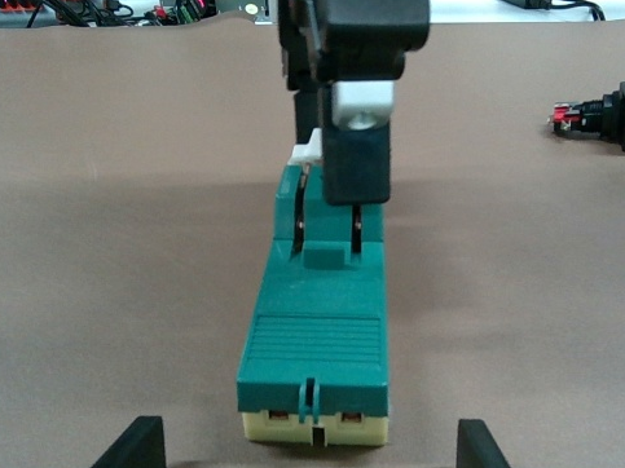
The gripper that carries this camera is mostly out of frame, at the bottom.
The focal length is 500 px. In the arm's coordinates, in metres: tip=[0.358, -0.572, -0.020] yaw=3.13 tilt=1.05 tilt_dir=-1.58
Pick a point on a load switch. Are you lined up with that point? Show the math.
Load switch: at (311, 331)
Spot straight below the gripper: (310, 449)
Offset right in the image ≈ 0.001 m
Offset up in the image ≈ 0.015 m
Image right, in the arm's axes = (cos(yaw), sin(yaw)) = (cos(3.13), sin(3.13)) = (-1.000, 0.012)
Image up, in the arm's axes = (-sin(yaw), cos(yaw)) = (-0.012, -1.000)
Move = offset right * image right + offset up * image up = 0.001 * (-1.000, 0.012) + 0.015 * (-0.012, -1.000) = (-0.001, -0.015) m
New position = tip + move = (0.358, -0.572) + (-0.001, -0.015) = (0.357, -0.587) m
Length of the move = sqrt((-0.001)^2 + (-0.015)^2) = 0.015 m
Lined up (within 0.02 m)? 0.015 < 0.02, so yes
